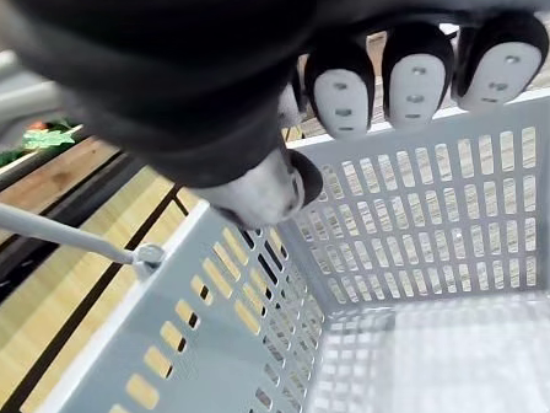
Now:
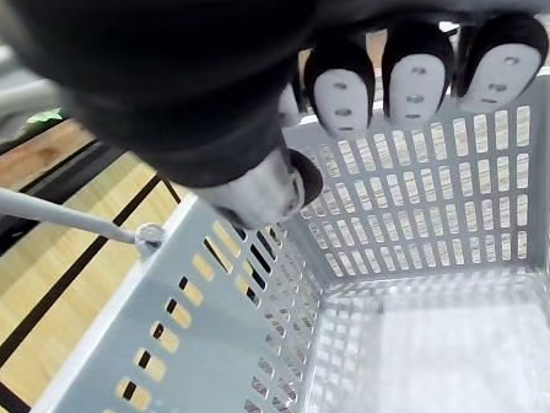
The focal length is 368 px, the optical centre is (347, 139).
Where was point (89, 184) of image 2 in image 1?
[102, 207]
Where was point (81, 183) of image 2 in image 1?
[95, 206]
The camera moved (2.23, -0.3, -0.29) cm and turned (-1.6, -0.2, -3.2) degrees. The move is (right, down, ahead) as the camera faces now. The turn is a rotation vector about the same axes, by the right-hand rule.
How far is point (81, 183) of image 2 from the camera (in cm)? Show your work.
In image 1: (95, 206)
Lens distortion: small
With the camera's turn undone = (95, 206) rotated by (1.6, 0.2, 3.2) degrees = (95, 181)
Shift in x = 95 - 81 = 14 px
Pixels from centre = 95 - 347 = -252 px
Depth = (focal length × move right - pixels from centre × move ahead) / shift = (368 × 2.23 - (-252) × (-0.29)) / 14 = (820.64 - 73.08) / 14 = 747.56 / 14 = 53.4 cm
